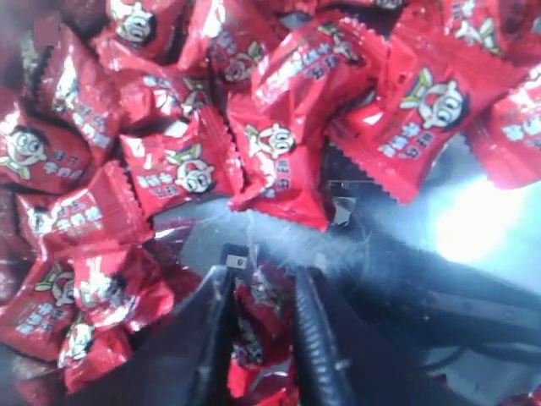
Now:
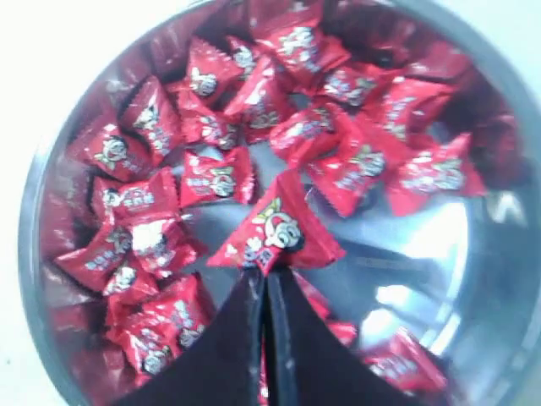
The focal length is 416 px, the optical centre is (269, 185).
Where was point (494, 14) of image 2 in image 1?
out of view
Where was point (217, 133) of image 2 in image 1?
[174, 96]
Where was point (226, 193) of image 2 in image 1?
[203, 187]
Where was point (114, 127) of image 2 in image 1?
[18, 113]
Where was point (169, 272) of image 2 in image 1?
[141, 323]
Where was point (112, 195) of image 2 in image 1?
[39, 217]
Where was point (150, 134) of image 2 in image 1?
[75, 117]
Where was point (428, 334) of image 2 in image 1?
out of view
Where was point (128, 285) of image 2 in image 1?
[83, 353]
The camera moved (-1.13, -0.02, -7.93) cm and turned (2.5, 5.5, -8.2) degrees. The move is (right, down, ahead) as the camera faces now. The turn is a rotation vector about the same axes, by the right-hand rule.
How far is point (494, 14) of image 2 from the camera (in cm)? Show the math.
Match in image 1: out of view, so can't triangulate
Estimated depth ≈ 19.9 cm
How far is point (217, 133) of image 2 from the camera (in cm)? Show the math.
Match in image 1: (174, 96)
Lens distortion: small
Corrected for the turn = (174, 96) rotated by (-2.5, -5.5, 8.2) degrees = (145, 97)
Shift in x = 145 - 217 = -72 px
Pixels from centre = 145 - 269 = -124 px
Depth = (focal length × move right - pixels from centre × move ahead) / shift = (416 × (-1.13) - (-124) × (-7.93)) / (-72) = (-470.08 - 983.32) / (-72) = -1453.4 / (-72) = 20.2 cm
